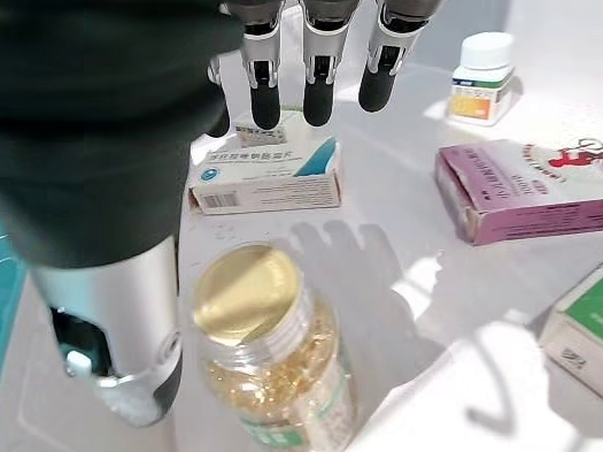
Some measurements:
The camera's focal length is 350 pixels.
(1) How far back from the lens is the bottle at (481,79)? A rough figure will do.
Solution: 31cm
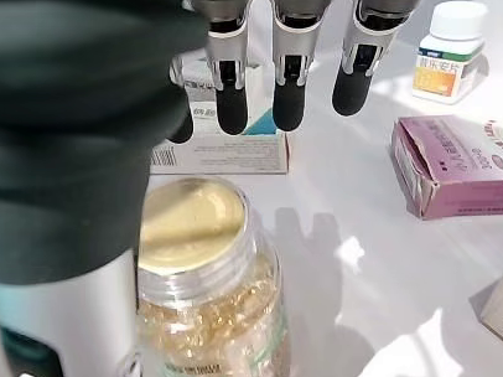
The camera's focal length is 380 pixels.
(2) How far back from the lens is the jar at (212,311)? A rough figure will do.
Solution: 11cm
